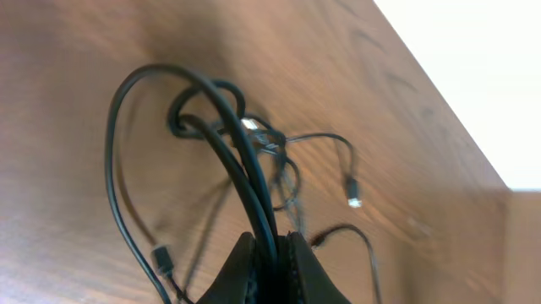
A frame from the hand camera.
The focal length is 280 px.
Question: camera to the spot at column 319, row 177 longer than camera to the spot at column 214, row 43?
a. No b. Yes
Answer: b

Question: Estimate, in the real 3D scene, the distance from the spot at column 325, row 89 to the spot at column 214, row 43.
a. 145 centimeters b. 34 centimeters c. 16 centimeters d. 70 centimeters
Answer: c

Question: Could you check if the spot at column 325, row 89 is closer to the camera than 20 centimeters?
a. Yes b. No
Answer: b

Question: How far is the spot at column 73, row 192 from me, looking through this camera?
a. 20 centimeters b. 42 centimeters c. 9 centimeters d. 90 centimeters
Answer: a

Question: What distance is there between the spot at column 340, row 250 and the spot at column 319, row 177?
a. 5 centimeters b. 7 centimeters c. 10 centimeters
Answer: c

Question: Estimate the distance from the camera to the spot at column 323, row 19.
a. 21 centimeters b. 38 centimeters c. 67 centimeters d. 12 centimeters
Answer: b

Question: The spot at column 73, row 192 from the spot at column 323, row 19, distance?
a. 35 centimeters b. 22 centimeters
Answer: a

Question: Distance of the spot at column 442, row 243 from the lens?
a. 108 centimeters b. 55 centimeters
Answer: b

